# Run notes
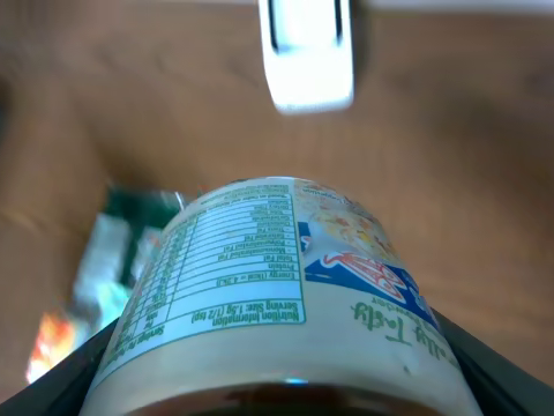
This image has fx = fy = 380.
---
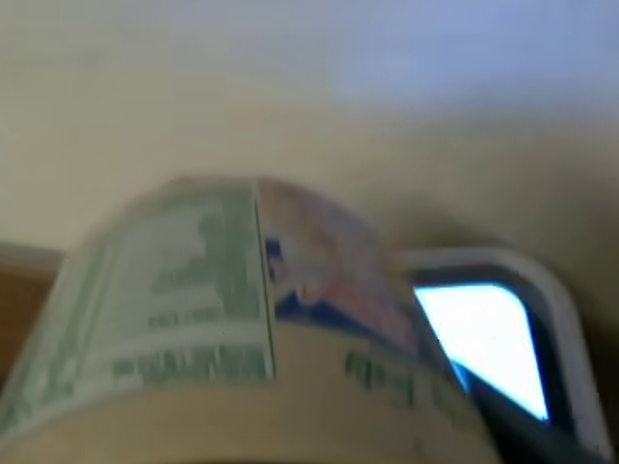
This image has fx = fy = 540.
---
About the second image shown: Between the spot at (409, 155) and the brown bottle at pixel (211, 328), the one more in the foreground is the brown bottle at pixel (211, 328).
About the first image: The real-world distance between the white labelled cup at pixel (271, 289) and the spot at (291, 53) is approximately 35.8 cm.
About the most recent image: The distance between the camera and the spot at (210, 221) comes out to 8.2 cm.
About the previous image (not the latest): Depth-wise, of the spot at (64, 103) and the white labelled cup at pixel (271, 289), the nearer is the white labelled cup at pixel (271, 289).
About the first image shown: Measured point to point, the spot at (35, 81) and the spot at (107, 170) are 18.7 cm apart.
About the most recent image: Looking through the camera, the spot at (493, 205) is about 21.7 cm away.
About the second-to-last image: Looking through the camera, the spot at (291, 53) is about 37.2 cm away.
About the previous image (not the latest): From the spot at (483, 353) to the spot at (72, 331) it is 40.8 cm.
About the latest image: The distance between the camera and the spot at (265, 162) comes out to 22.6 cm.
